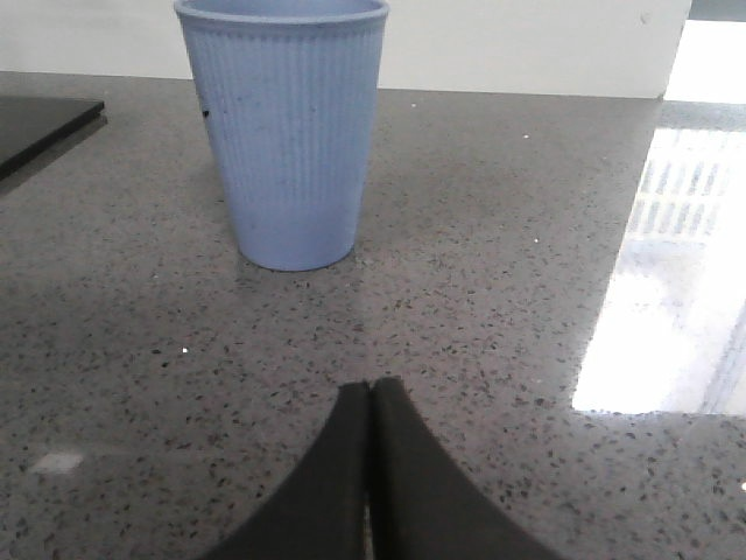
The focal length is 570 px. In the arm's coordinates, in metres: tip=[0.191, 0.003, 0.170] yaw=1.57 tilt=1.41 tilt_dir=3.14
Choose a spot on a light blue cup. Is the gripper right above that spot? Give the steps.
Light blue cup: pixel (282, 130)
Where the gripper would land: below the image
Gap right in the image ≈ -0.032 m
Gap up in the image ≈ 0.122 m
Image right, in the arm's axes = (cos(yaw), sin(yaw)) = (cos(1.57), sin(1.57)) = (0.001, 1.000)
Image up, in the arm's axes = (-sin(yaw), cos(yaw)) = (-1.000, 0.001)
Move = gap right × image right + gap up × image up = -0.032 × (0.001, 1.000) + 0.122 × (-1.000, 0.001) = (-0.122, -0.032) m
Target = tip + move = (0.191, 0.003) + (-0.122, -0.032) = (0.069, -0.029) m
Length of the move = √((-0.122)² + (-0.032)²) = 0.126 m
Lined up (within 0.02 m)? 0.126 ≥ 0.02, so no
